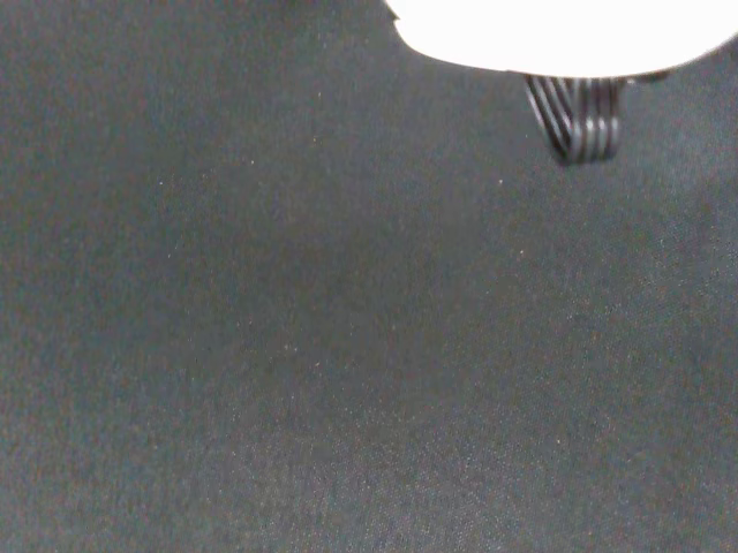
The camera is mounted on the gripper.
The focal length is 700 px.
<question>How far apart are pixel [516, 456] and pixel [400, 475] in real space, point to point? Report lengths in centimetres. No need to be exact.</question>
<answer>Approximately 3 cm</answer>
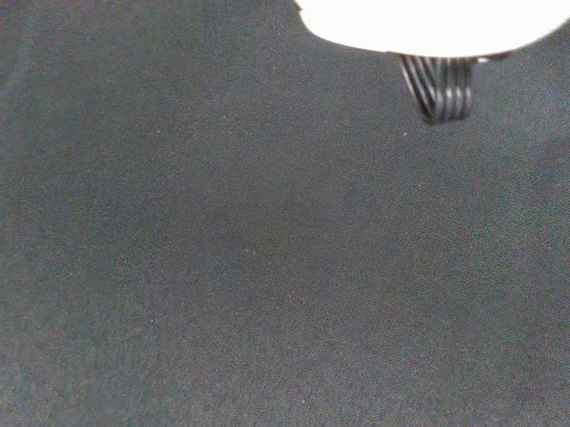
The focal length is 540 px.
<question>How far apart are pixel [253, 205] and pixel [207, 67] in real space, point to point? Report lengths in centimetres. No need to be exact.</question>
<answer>Approximately 6 cm</answer>
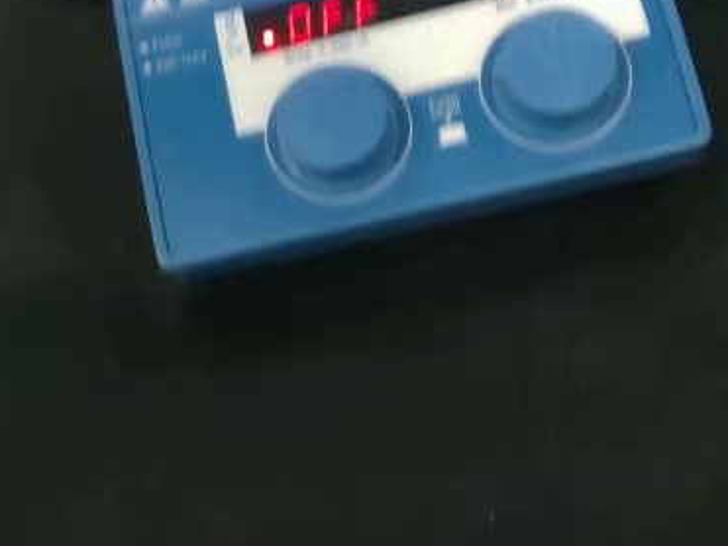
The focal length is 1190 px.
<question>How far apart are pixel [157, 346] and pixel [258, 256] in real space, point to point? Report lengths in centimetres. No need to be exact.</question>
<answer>Approximately 4 cm</answer>
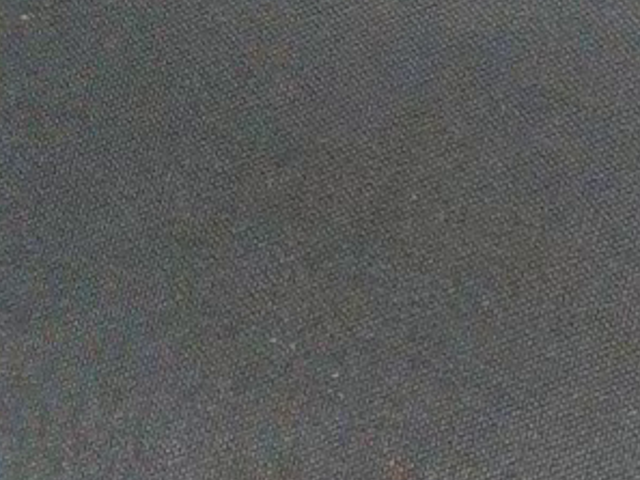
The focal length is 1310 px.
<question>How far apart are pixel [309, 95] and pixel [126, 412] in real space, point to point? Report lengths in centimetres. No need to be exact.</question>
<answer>Approximately 5 cm</answer>
